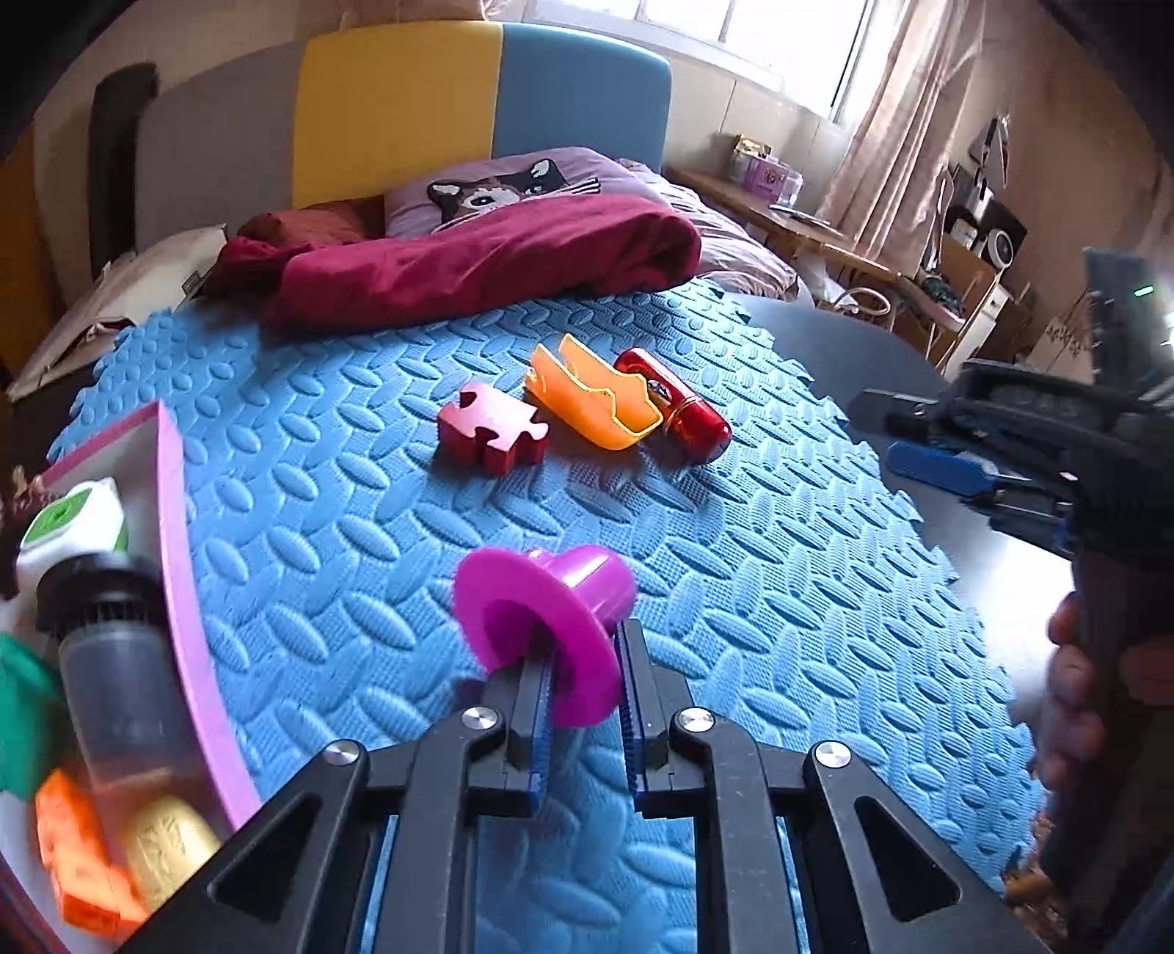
Q: To make the red cylinder seen at (678,406)'s bounding box enclose the red puzzle-shaped block seen at (491,433) as well, do you extend it on the right or left side?
A: Left.
Q: In a nearest-first ordering of the magenta flanged cup and the red puzzle-shaped block seen at (491,433) by distance from the camera, would placing the red puzzle-shaped block seen at (491,433) second be correct or wrong?
A: Correct.
Q: Would it be false to say the red puzzle-shaped block seen at (491,433) is to the right of the red cylinder seen at (678,406) from the camera's view?
A: Yes.
Q: To make the red puzzle-shaped block seen at (491,433) as far from the camera as the magenta flanged cup, which way would the red puzzle-shaped block seen at (491,433) need to move, away from the camera or toward the camera?
A: Toward the camera.
Q: Scanning upward from the bottom edge of the image, which of the magenta flanged cup or the red cylinder seen at (678,406) do you hit last?
A: The red cylinder.
